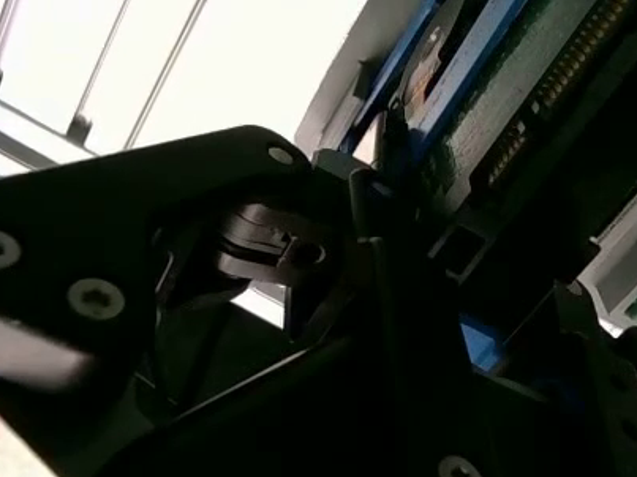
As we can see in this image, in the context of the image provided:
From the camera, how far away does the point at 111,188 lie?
0.294ft

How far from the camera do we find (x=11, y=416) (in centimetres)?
7.0

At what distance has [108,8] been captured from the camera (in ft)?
0.811

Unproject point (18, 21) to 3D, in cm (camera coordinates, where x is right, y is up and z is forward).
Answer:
(-11.7, 8.6, 25.5)

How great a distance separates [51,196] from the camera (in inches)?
3.29

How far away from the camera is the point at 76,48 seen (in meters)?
0.257

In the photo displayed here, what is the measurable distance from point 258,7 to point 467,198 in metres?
0.155

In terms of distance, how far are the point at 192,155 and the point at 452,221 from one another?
0.160 feet

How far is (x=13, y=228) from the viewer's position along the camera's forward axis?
7.6 centimetres

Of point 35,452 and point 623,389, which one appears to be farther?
point 623,389

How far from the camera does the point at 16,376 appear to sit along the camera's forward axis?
0.230ft

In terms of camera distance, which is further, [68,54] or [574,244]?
[68,54]

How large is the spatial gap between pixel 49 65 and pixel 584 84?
22.7 centimetres

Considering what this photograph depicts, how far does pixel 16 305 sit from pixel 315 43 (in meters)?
0.194

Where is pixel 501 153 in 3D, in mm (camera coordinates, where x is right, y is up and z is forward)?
(34, 16, 112)

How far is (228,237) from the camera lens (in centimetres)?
11.3

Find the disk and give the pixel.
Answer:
(571, 19)

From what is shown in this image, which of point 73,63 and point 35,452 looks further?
point 73,63
